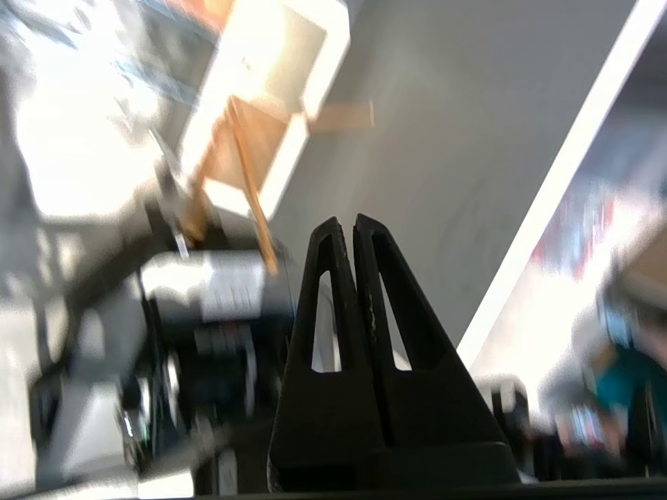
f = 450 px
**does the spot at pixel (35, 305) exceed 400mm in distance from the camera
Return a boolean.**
true

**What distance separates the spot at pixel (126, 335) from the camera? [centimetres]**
69.3

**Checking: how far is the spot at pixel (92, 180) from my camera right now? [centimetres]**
82.2

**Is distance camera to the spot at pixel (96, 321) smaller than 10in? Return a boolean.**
false

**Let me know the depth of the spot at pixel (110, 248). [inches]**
34.2

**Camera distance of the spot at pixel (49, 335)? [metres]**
0.879

